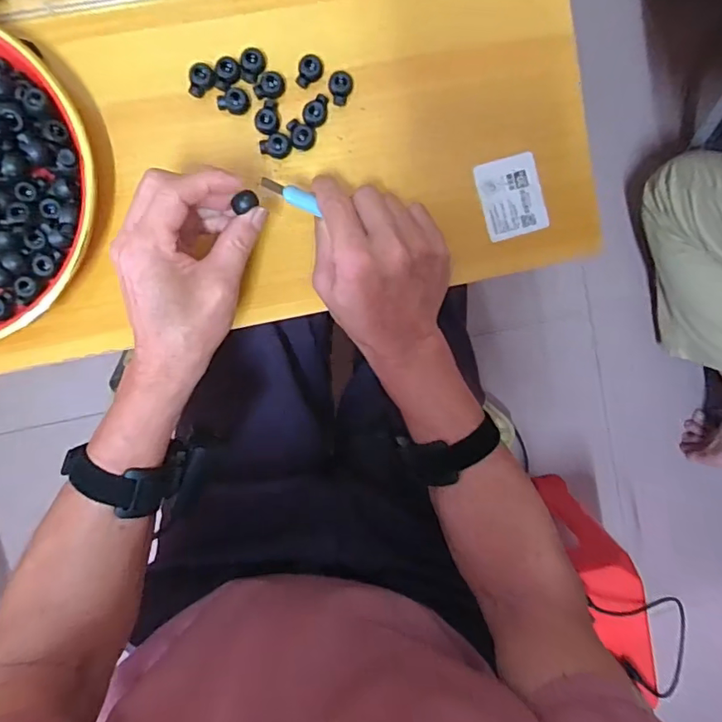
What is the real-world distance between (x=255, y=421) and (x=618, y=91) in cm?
82.6

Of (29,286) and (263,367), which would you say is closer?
(29,286)

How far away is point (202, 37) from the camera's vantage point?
36.3 cm

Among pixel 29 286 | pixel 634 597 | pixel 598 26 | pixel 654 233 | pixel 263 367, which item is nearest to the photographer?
pixel 29 286

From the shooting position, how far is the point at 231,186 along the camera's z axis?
313 mm

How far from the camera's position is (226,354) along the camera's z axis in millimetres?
485

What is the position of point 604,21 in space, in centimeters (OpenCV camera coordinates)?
(40.1, -56.2, 85.4)

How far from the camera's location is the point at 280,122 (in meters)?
0.377

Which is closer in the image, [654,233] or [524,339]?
[654,233]

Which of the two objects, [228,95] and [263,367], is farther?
[263,367]

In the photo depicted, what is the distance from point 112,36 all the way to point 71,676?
0.424 m

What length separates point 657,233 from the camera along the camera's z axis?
770 mm

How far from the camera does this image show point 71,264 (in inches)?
13.70

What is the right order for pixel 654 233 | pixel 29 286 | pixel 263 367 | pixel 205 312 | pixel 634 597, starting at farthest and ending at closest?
pixel 654 233 → pixel 634 597 → pixel 263 367 → pixel 29 286 → pixel 205 312

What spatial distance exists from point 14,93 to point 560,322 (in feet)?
2.592

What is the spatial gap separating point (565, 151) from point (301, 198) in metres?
0.205

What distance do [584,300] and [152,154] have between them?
0.731 meters

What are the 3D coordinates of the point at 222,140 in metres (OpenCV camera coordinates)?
(-0.100, -0.158, 0.371)

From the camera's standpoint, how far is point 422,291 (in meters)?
0.361

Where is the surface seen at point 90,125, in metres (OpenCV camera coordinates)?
(-0.190, -0.166, 0.364)

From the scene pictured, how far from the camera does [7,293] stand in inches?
14.03

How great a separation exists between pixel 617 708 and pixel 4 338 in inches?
18.00

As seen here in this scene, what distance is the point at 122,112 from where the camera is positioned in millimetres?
361
